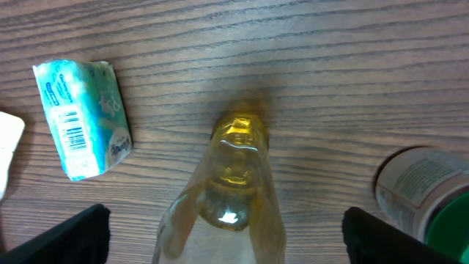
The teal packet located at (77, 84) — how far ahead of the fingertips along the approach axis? 0.070m
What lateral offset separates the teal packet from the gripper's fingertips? left: 0.095m
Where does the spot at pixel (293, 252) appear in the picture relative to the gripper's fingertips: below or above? below
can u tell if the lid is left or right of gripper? right
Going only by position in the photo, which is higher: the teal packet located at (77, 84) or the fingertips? the teal packet located at (77, 84)
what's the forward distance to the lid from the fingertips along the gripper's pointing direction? 0.017m
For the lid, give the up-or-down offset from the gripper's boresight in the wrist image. down: 0.031m
